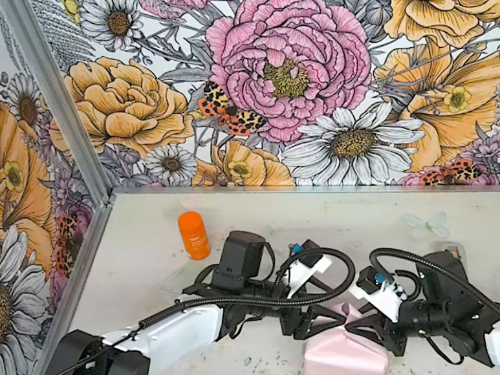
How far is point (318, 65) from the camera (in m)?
1.034
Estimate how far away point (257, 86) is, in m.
1.068
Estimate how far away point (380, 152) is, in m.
1.217
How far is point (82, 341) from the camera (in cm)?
49.0
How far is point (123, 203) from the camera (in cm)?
124.0
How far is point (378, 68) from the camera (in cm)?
103.7
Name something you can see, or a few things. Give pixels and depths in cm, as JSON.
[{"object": "orange tube bottle", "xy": [193, 232], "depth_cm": 105.1}]
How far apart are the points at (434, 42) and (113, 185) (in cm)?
86.7
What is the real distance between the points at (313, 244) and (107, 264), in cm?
58.2
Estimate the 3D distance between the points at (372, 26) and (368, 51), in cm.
5.3
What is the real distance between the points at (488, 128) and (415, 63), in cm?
25.6
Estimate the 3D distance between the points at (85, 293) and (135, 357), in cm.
64.5
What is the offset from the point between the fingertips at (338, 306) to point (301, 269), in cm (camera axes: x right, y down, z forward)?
-6.1, -6.9, -8.1
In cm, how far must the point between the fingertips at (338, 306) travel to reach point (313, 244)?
13.7
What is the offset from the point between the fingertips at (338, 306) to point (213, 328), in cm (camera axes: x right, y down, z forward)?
-17.3, 0.1, -18.7
